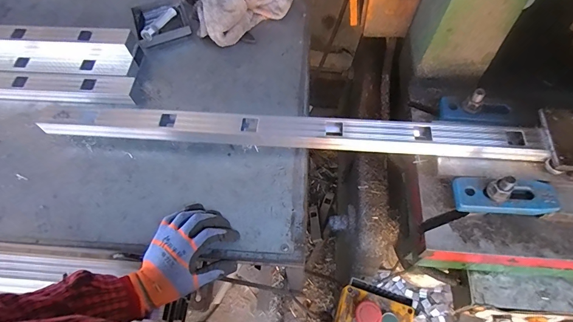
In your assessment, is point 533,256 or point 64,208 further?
point 64,208

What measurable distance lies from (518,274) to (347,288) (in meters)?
0.294

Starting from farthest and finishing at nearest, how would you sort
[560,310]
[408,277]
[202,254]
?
[408,277] > [560,310] > [202,254]

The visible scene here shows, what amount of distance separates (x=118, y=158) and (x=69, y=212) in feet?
0.369

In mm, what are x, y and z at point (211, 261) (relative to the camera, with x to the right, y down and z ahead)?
(-109, 146, 496)

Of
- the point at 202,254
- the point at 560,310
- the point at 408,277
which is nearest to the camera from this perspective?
the point at 202,254

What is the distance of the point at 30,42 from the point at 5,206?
1.032 feet

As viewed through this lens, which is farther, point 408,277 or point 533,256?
point 408,277

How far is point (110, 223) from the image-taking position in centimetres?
53.1

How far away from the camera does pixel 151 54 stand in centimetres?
69.4

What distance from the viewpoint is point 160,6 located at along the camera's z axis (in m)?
0.730

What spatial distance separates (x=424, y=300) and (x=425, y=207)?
0.859 metres

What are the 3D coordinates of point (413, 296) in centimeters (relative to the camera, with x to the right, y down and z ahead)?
(46.1, 49.5, 124.6)

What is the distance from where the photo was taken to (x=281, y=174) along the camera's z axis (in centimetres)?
55.5

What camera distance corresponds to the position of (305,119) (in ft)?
1.783

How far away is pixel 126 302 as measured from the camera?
1.408 feet

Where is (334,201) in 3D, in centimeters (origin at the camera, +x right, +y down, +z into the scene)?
(19.1, 16.2, 137.0)

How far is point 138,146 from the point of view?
1.944ft

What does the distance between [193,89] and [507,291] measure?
0.648 m

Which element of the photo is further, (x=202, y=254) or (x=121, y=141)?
(x=121, y=141)

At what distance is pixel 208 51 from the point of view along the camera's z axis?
2.250 ft

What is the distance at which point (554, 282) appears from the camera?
0.567 metres

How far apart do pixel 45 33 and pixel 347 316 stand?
0.737 meters
